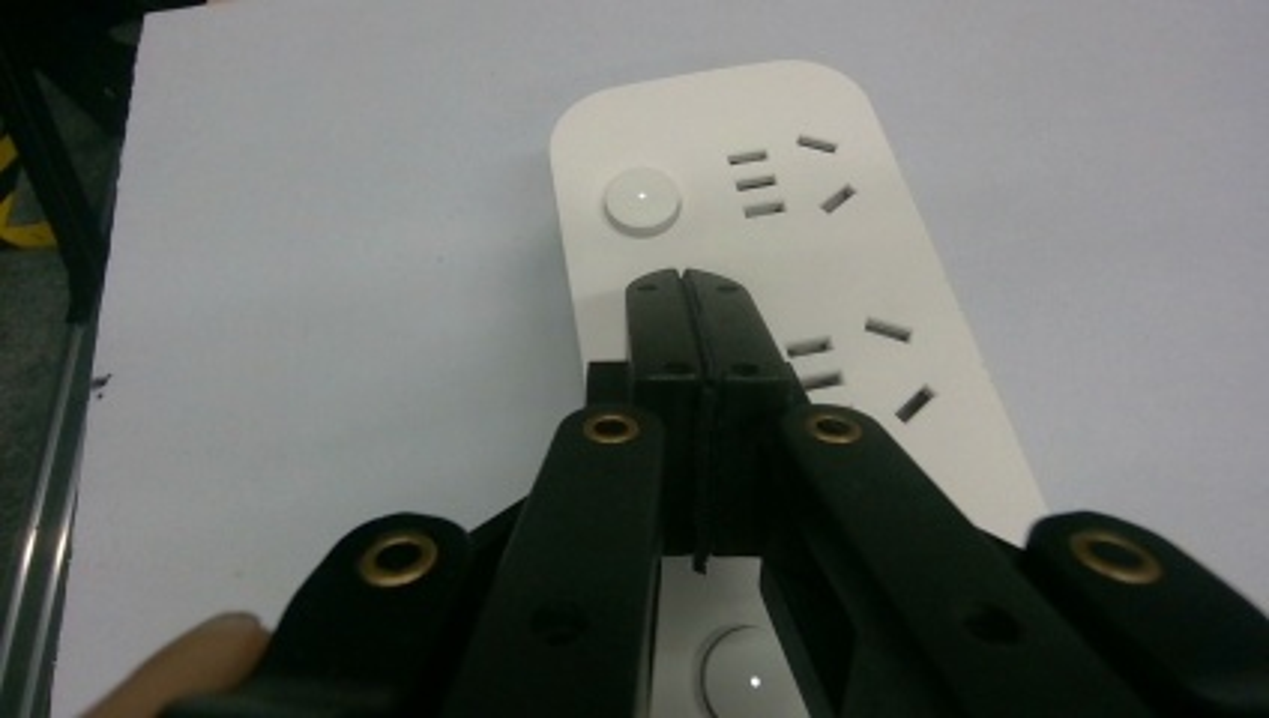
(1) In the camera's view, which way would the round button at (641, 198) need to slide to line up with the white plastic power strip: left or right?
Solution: Right
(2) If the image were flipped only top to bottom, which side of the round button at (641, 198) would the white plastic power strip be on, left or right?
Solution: Right
